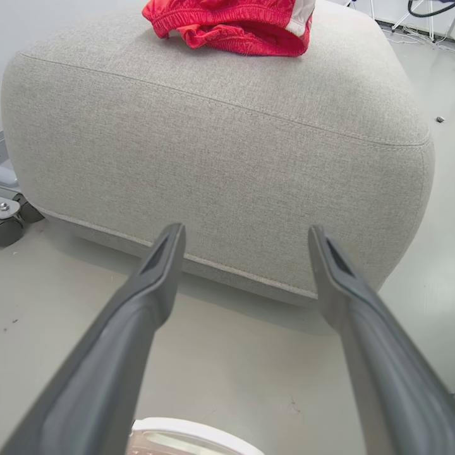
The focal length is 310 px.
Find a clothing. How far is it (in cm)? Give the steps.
Position in the image: (254, 27)
Edge pixels: (153, 28), (309, 28)
Span in pixels = 309 - 153 = 156 px
True span: about 17.4 cm
Distance = focal length * true span / span in pixels = 310 * 17.4 / 156 = 34.6 cm
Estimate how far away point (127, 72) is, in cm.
33.2
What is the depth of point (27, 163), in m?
0.40
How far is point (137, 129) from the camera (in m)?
0.33
